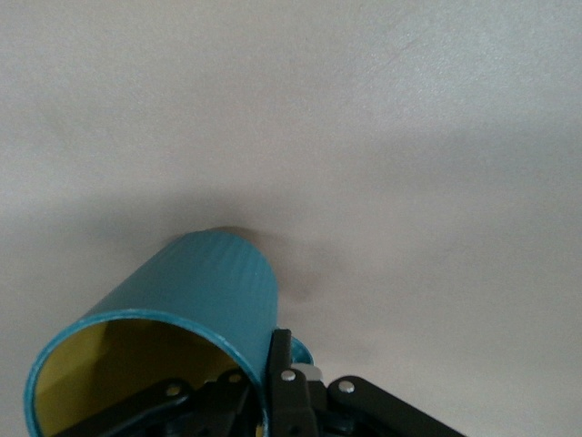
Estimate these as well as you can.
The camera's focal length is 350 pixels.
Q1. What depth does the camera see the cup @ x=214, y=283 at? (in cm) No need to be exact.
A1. 14 cm

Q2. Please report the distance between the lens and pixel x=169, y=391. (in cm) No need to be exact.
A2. 11 cm

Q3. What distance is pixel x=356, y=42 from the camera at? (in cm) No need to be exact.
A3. 18 cm

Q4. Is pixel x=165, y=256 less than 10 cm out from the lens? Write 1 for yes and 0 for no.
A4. 0

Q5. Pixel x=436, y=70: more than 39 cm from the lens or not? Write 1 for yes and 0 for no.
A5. 0

